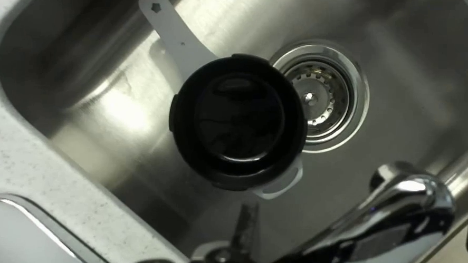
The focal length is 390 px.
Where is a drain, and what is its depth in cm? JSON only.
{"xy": [325, 75], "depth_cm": 41.8}
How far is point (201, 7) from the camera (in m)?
0.374
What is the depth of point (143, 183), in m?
0.397
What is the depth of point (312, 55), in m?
0.408
